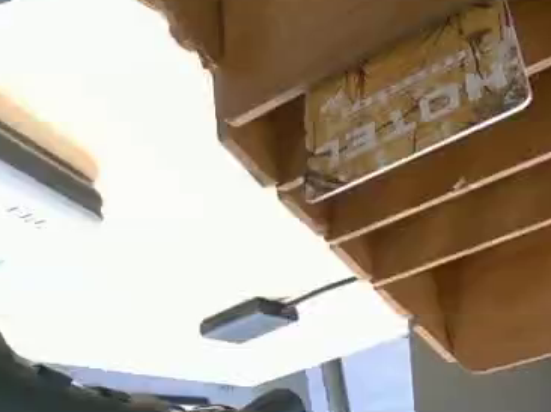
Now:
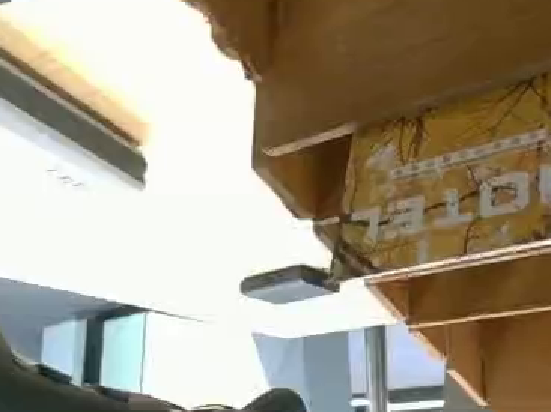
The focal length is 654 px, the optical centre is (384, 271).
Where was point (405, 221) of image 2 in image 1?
[361, 142]
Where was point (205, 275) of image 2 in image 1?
[164, 322]
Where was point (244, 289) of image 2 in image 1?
[204, 331]
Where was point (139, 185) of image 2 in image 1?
[97, 219]
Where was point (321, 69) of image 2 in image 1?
[269, 47]
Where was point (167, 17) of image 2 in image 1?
[114, 46]
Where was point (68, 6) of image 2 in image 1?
[20, 46]
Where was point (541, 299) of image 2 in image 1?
[486, 235]
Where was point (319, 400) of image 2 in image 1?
out of view
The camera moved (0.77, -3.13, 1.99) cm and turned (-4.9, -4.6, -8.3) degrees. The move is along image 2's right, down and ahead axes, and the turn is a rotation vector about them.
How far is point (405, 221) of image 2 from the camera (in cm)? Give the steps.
In image 1: (361, 142)
Lens distortion: small
Without the rotation = (361, 142) rotated by (4.9, 4.6, 8.3) degrees = (437, 84)
Shift in y = 84 - 221 = -137 px
Pixels from centre = 84 - 271 = -187 px
Depth = (focal length * move down - pixels from centre * move ahead) / shift = (654 * (-3.13) - (-187) * 1.99) / (-137) = (-2047.02 - (-372.13)) / (-137) = -1674.89 / (-137) = 12.2 cm
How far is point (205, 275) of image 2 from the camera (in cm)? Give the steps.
In image 1: (164, 322)
Lens distortion: small
Without the rotation = (164, 322) rotated by (4.9, 4.6, 8.3) degrees = (220, 238)
Shift in y = 238 - 275 = -37 px
Pixels from centre = 238 - 271 = -33 px
Depth = (focal length * move down - pixels from centre * move ahead) / shift = (654 * (-3.13) - (-33) * 1.99) / (-37) = (-2047.02 - (-65.67)) / (-37) = -1981.35 / (-37) = 53.5 cm
